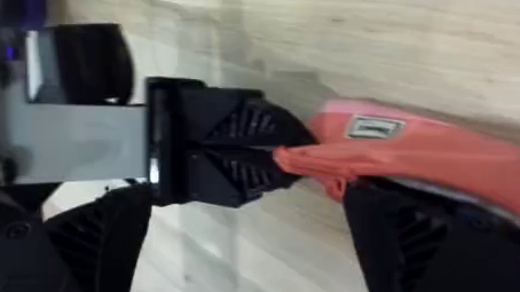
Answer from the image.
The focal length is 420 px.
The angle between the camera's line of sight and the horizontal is 46°.
